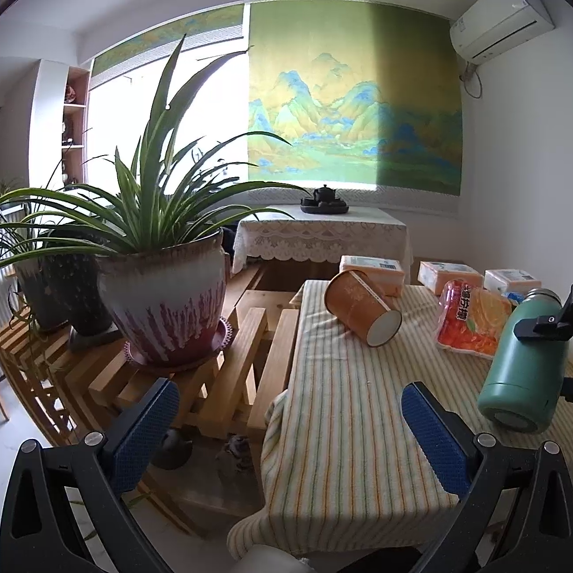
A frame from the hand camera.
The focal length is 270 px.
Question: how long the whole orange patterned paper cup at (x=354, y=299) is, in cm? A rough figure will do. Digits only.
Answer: 10

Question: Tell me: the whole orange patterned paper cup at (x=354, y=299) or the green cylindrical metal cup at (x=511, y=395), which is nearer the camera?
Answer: green cylindrical metal cup

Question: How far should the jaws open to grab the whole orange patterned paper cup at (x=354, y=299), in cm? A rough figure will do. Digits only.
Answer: 6

